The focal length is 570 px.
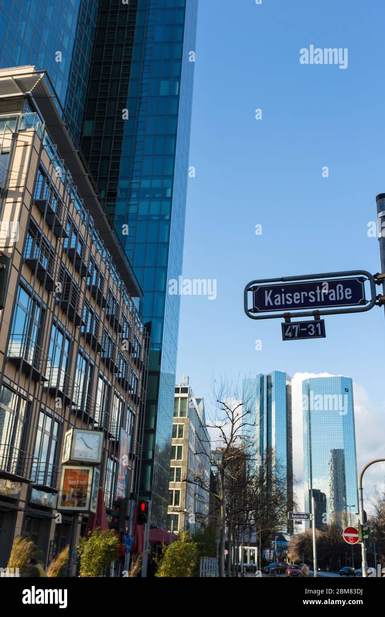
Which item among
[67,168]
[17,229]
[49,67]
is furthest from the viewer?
[49,67]

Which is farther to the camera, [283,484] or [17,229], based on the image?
[283,484]

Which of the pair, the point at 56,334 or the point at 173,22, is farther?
the point at 173,22

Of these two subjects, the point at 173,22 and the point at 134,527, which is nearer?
the point at 134,527

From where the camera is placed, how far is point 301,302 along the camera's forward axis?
9188 millimetres

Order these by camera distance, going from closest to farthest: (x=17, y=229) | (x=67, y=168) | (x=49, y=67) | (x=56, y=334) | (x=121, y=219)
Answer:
1. (x=17, y=229)
2. (x=56, y=334)
3. (x=67, y=168)
4. (x=49, y=67)
5. (x=121, y=219)

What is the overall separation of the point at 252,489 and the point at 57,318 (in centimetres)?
3476

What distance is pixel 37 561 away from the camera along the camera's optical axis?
12.0 metres

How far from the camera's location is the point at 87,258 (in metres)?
32.5

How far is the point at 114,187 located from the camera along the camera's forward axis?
6825 cm

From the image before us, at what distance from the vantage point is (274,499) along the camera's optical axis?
2197 inches

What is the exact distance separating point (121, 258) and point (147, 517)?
87.1ft

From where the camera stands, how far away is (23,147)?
23609mm

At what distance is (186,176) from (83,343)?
4980 centimetres

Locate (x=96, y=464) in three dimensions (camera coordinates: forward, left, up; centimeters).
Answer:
(2119, 356, -576)

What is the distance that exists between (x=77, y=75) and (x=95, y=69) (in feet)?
28.3

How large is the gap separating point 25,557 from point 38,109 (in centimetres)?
2016

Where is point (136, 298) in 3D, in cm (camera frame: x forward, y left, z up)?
(5772, 566, 96)

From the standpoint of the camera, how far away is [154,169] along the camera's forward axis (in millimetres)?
67875

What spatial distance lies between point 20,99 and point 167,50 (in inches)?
2154

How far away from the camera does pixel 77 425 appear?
30984 mm

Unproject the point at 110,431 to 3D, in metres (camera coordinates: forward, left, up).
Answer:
(38.28, 5.45, -8.24)

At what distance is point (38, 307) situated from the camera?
25.2 meters
